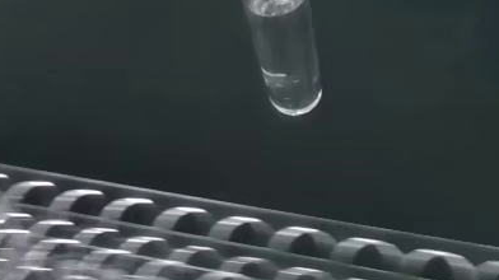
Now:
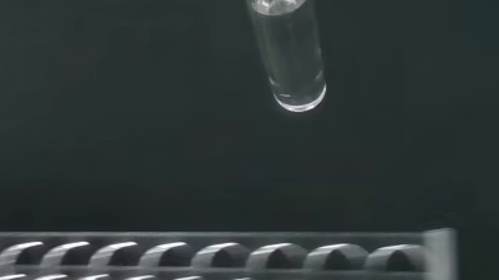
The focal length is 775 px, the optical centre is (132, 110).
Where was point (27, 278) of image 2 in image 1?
[79, 227]
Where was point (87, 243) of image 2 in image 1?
[147, 201]
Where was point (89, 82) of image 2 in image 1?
[167, 30]
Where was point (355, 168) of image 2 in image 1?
[456, 169]
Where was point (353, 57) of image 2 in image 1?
[465, 48]
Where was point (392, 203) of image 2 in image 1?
[495, 213]
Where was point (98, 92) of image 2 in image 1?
[176, 42]
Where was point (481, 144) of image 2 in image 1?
out of view
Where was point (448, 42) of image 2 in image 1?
out of view
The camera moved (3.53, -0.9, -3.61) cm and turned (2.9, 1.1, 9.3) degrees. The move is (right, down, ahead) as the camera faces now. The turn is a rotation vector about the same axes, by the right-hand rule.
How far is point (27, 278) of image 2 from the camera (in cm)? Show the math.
In image 1: (79, 227)
Lens distortion: small
With the camera's turn undone = (79, 227) rotated by (-2.9, -1.1, -9.3) degrees = (87, 276)
Disparity in x = 87 − 27 = 60 px
Pixels from centre = 87 − 132 = -45 px
Depth = (focal length × move right − pixels from centre × move ahead) / disparity = (775 × 3.53 − (-45) × (-3.61)) / 60 = (2735.75 − 162.45) / 60 = 2573.3 / 60 = 42.9 cm
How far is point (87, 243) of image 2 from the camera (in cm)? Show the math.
In image 1: (147, 201)
Lens distortion: small
With the camera's turn undone = (147, 201) rotated by (-2.9, -1.1, -9.3) degrees = (150, 238)
Disparity in x = 150 − 87 = 63 px
Pixels from centre = 150 − 132 = 18 px
Depth = (focal length × move right − pixels from centre × move ahead) / disparity = (775 × 3.53 − 18 × (-3.61)) / 63 = (2735.75 − (-64.98)) / 63 = 2800.73 / 63 = 44.5 cm
